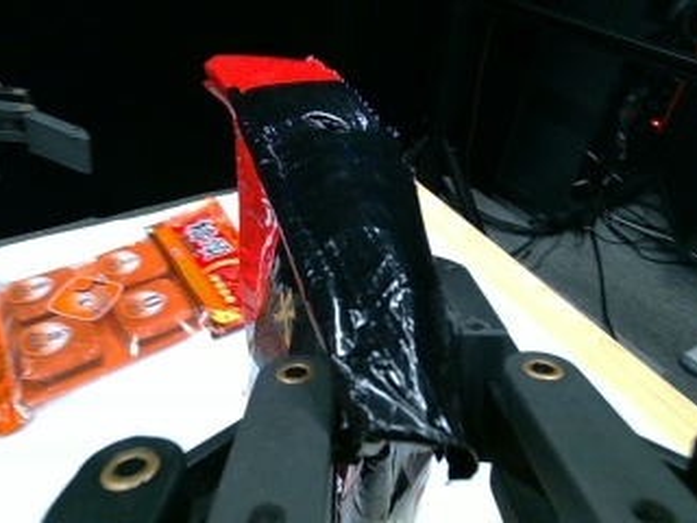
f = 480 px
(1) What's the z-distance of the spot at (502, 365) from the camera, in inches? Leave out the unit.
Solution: 3.1
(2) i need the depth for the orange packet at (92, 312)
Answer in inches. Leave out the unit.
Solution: 16.4
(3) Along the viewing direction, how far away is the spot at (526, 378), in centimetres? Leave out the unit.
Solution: 6.8
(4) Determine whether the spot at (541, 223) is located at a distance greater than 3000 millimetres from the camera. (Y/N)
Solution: N
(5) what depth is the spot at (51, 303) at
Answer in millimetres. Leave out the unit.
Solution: 419
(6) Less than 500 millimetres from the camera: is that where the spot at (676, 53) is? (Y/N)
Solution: N
